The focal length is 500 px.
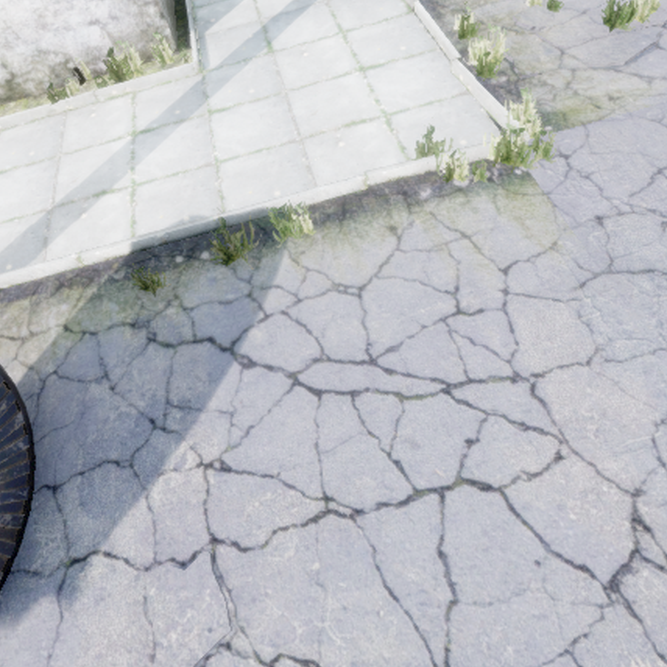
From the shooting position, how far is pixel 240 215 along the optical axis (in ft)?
16.0

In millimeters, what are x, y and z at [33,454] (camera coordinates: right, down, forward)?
(-2299, 917, 3704)

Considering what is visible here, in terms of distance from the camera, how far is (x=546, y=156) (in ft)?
16.0

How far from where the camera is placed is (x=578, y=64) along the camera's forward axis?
5.60 metres

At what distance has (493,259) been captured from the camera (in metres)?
4.38

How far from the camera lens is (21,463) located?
3.58m

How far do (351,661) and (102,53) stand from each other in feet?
25.3

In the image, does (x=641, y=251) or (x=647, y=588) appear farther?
(x=641, y=251)

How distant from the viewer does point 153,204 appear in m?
5.30

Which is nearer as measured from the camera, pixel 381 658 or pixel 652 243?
pixel 381 658

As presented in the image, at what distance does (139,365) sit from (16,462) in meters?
1.16

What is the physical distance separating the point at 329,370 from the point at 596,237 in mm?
2537

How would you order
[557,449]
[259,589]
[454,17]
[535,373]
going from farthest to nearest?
[454,17], [535,373], [557,449], [259,589]

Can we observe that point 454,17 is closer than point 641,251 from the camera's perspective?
No

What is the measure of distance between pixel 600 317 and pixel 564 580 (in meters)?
1.92

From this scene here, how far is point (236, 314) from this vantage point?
4409 mm

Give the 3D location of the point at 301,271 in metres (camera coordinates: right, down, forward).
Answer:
(-0.31, -0.58, 4.57)

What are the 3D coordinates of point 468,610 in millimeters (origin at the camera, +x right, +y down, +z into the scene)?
(779, 1617, 3124)

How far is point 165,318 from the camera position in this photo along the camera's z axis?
14.7 ft

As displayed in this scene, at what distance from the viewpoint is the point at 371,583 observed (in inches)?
128

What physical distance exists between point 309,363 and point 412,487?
121 centimetres

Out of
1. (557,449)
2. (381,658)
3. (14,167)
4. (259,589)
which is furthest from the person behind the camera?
(14,167)

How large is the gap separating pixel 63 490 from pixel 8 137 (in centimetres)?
528
